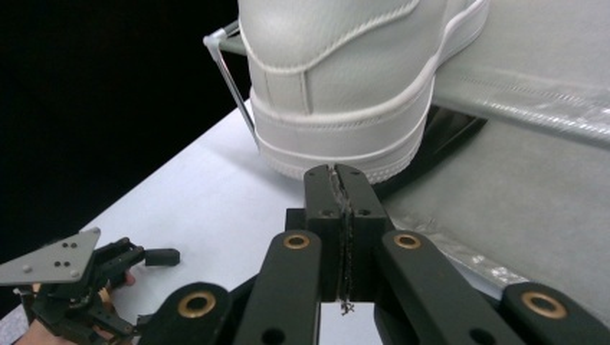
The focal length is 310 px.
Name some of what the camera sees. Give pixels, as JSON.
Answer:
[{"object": "white shoe", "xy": [338, 79]}]

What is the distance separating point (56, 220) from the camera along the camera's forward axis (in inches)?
41.94

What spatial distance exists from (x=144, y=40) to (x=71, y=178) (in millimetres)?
544

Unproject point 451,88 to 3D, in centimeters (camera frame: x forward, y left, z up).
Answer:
(18.9, -8.9, 5.1)

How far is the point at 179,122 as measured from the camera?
49.70 inches

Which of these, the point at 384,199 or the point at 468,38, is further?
the point at 384,199

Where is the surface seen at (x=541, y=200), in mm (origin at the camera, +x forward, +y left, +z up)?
(318, -243, -29)

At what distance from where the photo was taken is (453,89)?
0.187m

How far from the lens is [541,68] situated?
0.608 ft

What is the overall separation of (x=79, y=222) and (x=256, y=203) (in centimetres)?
101.7

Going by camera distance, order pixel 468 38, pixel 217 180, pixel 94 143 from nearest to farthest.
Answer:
pixel 468 38, pixel 217 180, pixel 94 143

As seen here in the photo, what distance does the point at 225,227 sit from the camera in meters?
0.417

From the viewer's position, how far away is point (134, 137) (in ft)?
3.848

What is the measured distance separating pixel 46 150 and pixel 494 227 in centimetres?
124.9

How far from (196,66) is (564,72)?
1265 millimetres

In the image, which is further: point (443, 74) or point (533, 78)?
point (443, 74)

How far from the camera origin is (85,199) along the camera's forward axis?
1117 millimetres

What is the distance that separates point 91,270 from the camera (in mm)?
335
